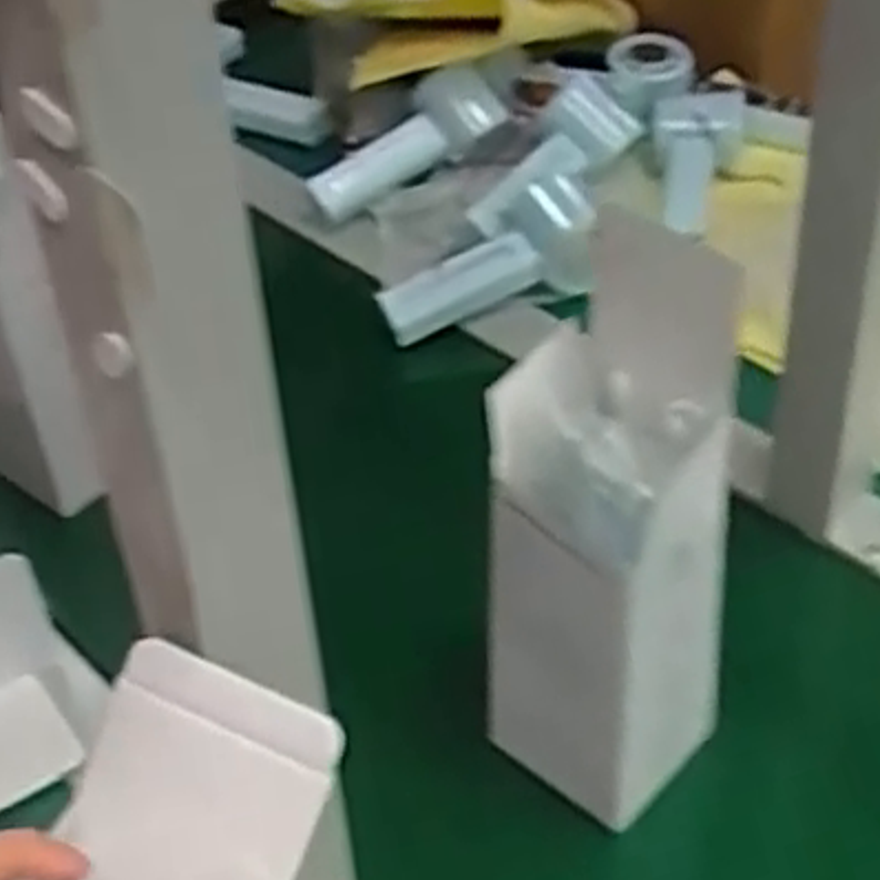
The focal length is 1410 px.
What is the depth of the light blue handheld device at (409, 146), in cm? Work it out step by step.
Edge pixels: (316, 207), (487, 81)
True size ≈ 14.5 cm
Size in pixels = sqrt((487 - 316)^2 + (207 - 81)^2) = 212 px
Depth = focal length * true size / size in pixels = 1410 * 14.5 / 212 = 96.4 cm
